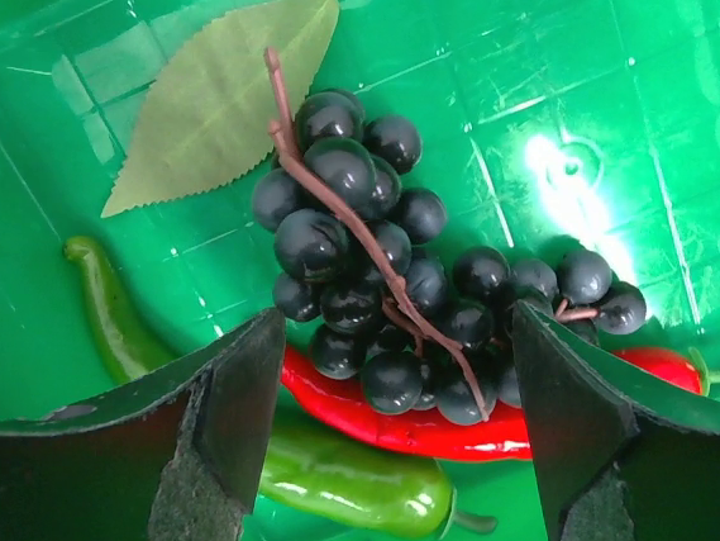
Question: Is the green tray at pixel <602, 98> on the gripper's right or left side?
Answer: Right.

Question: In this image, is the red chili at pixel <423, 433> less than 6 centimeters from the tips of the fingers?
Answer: Yes.

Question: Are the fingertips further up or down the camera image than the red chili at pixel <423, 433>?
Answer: Up.

